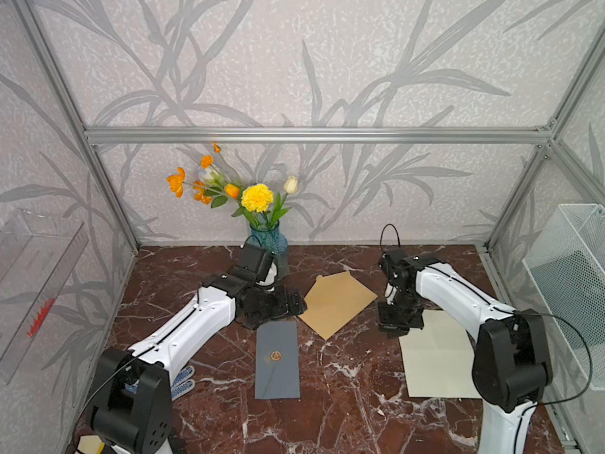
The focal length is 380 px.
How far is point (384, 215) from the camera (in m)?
1.194
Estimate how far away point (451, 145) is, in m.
1.016
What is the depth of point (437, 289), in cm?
65.5
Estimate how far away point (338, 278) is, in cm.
114.3
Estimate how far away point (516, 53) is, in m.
0.842
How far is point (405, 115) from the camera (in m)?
0.953
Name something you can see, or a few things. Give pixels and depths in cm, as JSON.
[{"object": "yellow orange flower bouquet", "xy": [212, 183], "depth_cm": 102.9}]
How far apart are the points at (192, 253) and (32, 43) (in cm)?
63.5
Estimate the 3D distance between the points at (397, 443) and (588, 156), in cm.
79.6
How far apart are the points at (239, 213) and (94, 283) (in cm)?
46.2
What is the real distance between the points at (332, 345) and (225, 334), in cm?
28.8
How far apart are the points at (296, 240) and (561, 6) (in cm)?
85.8
